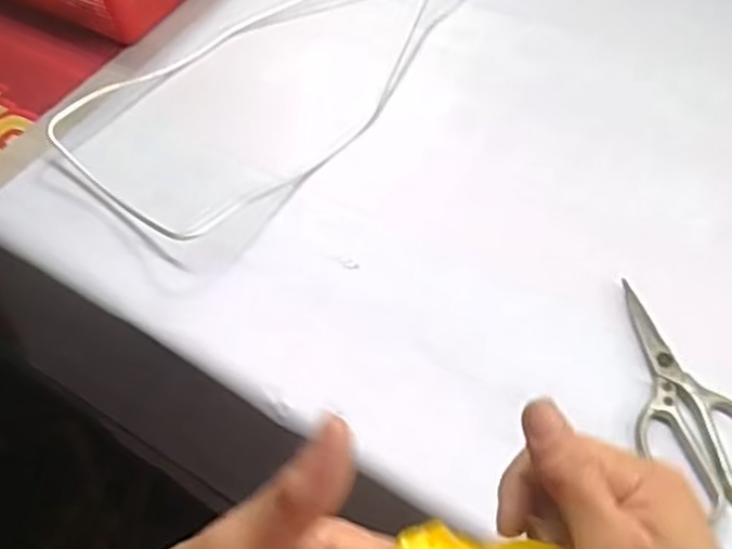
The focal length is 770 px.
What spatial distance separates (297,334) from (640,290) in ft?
1.02

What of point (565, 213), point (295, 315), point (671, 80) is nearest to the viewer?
point (295, 315)

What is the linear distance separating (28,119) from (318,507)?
0.76 metres

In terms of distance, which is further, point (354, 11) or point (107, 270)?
point (354, 11)

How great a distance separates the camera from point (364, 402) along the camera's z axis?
643mm

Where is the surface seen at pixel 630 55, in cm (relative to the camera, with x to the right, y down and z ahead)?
(29.3, -24.4, 87.2)

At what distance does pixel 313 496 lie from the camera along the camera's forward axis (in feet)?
0.75

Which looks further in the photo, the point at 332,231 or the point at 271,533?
the point at 332,231

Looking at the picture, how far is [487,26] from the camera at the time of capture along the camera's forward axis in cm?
90.9

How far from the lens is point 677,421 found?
622 millimetres

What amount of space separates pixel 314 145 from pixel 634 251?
331 millimetres

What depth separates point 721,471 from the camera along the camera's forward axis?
0.60 metres

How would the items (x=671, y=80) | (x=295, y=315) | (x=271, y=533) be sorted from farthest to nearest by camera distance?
(x=671, y=80), (x=295, y=315), (x=271, y=533)

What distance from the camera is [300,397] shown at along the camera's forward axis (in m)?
0.64

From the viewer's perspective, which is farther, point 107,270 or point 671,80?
point 671,80

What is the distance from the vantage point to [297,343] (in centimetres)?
66.6

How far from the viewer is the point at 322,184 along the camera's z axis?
77.3cm

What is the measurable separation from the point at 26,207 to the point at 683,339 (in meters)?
0.63

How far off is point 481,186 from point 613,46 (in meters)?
0.26

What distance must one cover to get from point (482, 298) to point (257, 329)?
20.8cm

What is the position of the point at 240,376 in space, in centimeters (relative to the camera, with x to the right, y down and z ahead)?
(-10.6, 8.6, 64.2)

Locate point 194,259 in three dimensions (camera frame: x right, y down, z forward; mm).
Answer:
(-164, -14, 717)

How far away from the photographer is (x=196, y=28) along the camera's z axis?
93.3 cm
